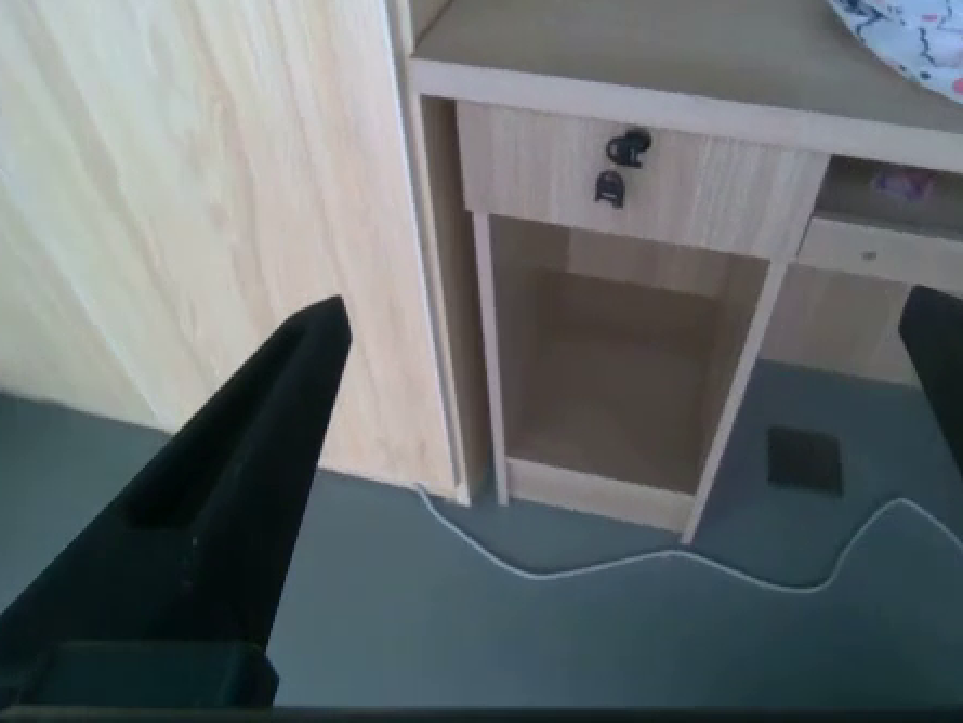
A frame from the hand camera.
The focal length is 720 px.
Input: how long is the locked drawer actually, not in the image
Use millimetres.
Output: Approximately 283 mm.
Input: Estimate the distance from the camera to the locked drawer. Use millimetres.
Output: Approximately 572 mm.
